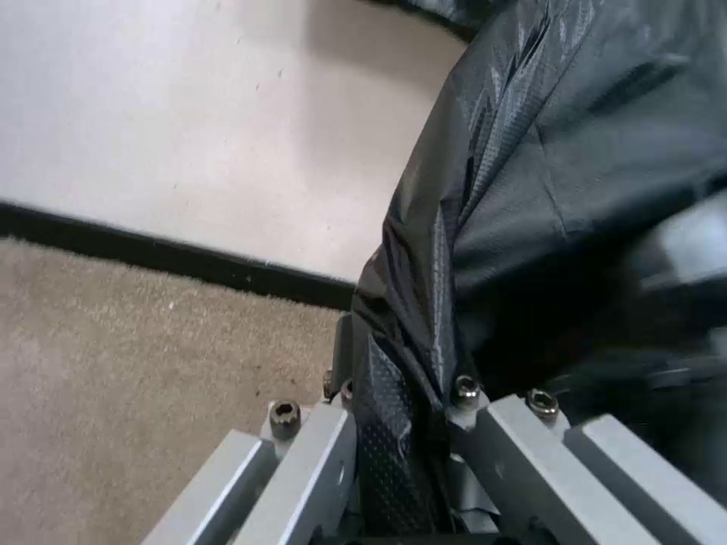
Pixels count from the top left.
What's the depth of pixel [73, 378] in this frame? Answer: 18.5 inches.
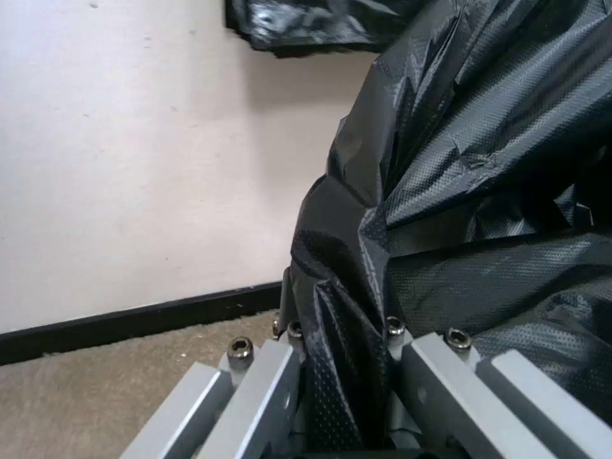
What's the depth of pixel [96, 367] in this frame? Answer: 21.4 inches.
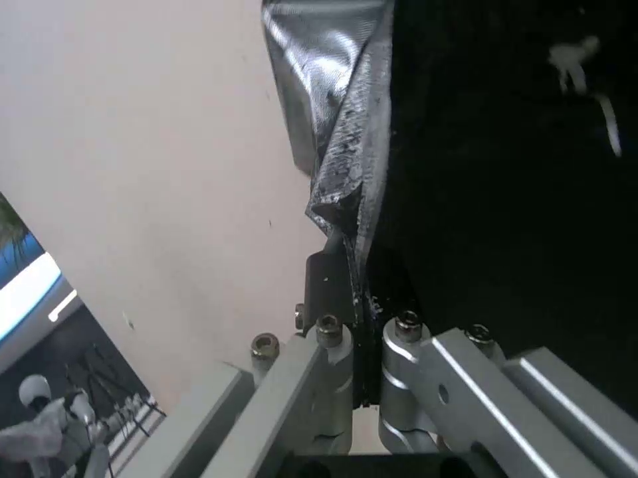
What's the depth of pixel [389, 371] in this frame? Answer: 3.8 inches.
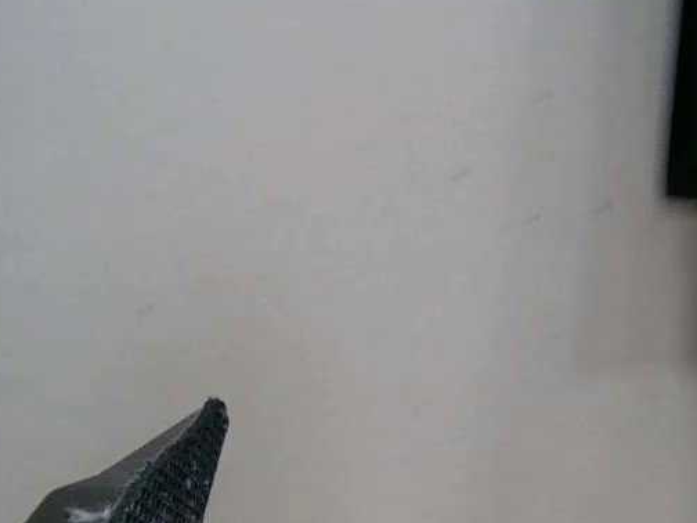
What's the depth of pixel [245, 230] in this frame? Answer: 21.7 inches.
